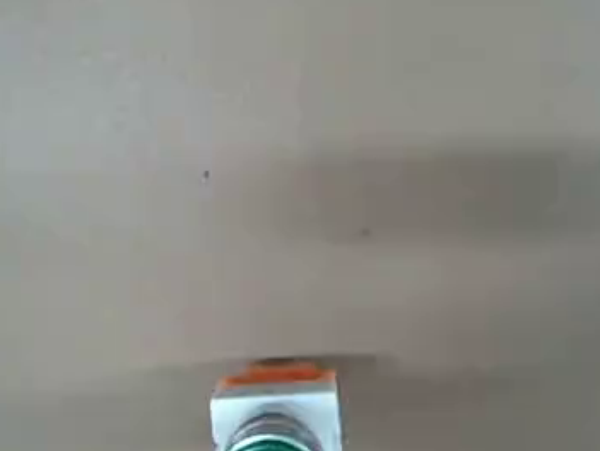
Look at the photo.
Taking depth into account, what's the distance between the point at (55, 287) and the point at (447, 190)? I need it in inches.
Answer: about 5.5 inches
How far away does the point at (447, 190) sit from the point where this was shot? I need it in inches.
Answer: about 8.9 inches
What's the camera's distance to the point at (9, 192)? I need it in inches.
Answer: about 9.1 inches
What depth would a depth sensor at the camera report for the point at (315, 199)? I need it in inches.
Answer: about 9.0 inches
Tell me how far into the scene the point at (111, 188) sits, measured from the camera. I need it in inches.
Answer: about 9.0 inches
